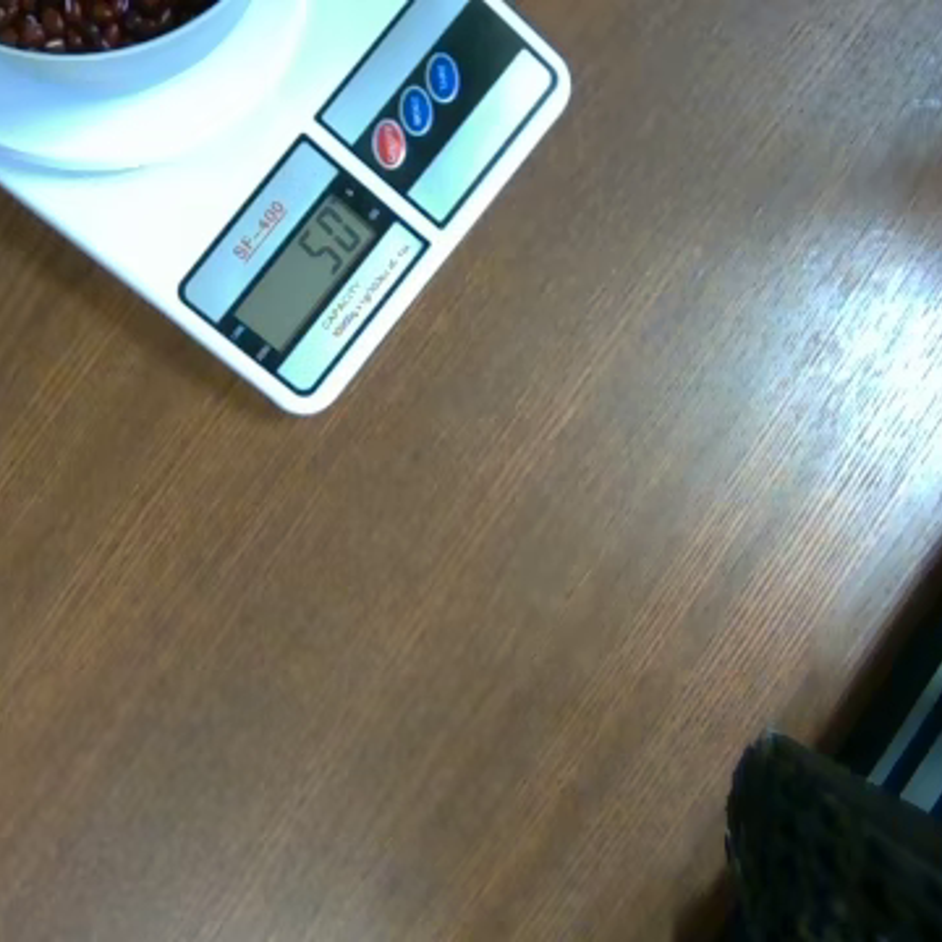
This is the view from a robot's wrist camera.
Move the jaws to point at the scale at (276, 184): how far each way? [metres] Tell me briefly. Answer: About 0.024 m to the left and 0.035 m up.
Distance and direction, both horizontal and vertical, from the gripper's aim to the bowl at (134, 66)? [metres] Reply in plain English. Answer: 0.058 m to the left and 0.070 m up in the tool frame.
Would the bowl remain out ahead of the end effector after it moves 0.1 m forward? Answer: Yes.
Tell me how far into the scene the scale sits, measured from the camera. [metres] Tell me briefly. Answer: Estimated at 0.277 m.
